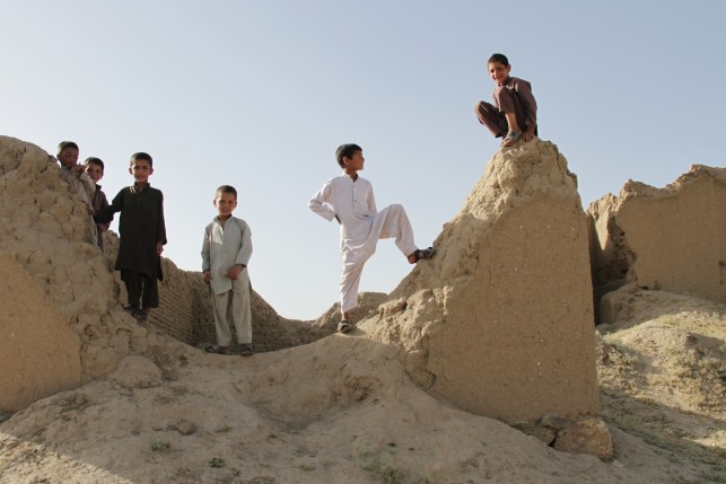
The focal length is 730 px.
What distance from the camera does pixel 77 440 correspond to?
4.04m

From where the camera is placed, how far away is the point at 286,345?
7680mm

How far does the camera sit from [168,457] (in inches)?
157

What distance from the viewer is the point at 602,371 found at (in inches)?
311

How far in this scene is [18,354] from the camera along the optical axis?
448cm

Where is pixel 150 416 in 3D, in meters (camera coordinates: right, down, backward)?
(-1.25, 1.03, -4.26)

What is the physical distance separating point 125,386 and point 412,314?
1882 millimetres

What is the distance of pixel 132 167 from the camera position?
17.3ft

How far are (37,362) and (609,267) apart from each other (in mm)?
8343

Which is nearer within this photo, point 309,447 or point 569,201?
point 309,447

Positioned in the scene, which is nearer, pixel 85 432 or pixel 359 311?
pixel 85 432

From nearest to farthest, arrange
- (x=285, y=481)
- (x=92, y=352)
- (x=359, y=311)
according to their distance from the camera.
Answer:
1. (x=285, y=481)
2. (x=92, y=352)
3. (x=359, y=311)

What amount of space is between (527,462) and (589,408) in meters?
0.80

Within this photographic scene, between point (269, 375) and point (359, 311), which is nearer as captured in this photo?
point (269, 375)

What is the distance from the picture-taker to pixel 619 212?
33.8ft

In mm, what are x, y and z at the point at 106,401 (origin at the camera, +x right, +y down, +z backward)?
(-1540, 956, -4325)

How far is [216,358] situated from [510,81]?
2.87 meters

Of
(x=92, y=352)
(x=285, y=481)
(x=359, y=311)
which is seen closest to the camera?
(x=285, y=481)

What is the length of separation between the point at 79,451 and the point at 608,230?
8.39 metres

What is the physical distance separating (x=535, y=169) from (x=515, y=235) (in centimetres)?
55

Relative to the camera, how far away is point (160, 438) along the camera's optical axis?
410 centimetres

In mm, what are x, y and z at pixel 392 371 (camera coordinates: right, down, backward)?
(188, 833, -4636)

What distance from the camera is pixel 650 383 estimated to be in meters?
7.58
